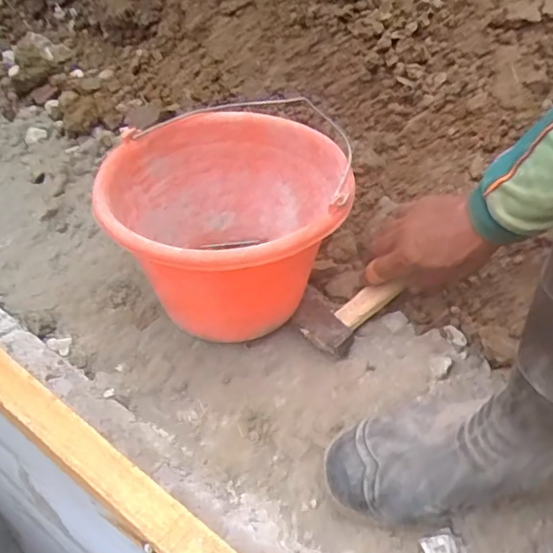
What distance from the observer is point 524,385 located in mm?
406

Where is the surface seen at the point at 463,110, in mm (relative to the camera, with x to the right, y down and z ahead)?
(235, -210, 734)

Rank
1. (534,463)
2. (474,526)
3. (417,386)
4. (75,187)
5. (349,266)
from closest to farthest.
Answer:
1. (534,463)
2. (474,526)
3. (417,386)
4. (349,266)
5. (75,187)

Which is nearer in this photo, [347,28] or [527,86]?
[527,86]

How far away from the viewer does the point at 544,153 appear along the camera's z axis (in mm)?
482

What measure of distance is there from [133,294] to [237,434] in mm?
219

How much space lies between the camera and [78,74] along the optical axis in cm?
94.3

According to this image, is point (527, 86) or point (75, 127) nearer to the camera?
point (527, 86)

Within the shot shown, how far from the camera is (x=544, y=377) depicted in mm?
384

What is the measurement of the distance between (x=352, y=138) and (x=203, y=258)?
0.384 metres

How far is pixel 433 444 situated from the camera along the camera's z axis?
1.668ft

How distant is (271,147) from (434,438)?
0.355 metres

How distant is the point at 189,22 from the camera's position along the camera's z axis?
87.0 cm

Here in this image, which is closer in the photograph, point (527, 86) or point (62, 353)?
point (62, 353)

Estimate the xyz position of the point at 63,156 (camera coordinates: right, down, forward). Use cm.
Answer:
(-30.2, -17.0, 82.4)

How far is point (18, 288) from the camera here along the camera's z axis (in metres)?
0.680

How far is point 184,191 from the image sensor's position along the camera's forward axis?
0.673 m

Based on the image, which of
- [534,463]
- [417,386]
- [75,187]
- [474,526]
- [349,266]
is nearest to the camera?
[534,463]

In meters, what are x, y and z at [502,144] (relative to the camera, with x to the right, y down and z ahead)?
(0.277, -0.162, 0.715)

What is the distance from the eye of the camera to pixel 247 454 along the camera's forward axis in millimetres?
557

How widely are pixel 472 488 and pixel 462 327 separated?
0.717 ft

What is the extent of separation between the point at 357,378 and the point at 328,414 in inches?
2.07

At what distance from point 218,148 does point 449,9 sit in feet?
1.261
